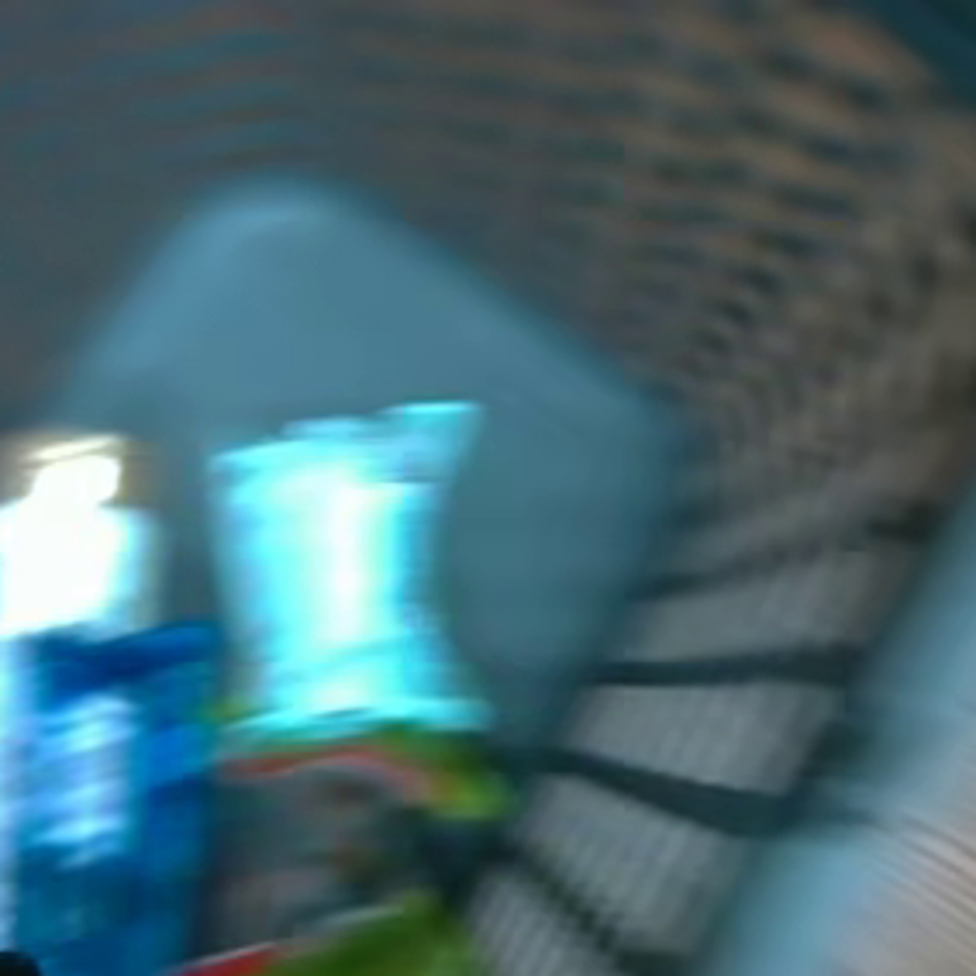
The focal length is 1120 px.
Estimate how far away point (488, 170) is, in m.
0.357
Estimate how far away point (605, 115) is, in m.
0.302
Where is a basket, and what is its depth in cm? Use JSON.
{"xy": [774, 236], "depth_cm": 29.9}
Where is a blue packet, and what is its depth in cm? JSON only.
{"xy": [115, 808], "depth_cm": 38.4}
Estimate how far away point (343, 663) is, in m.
0.389
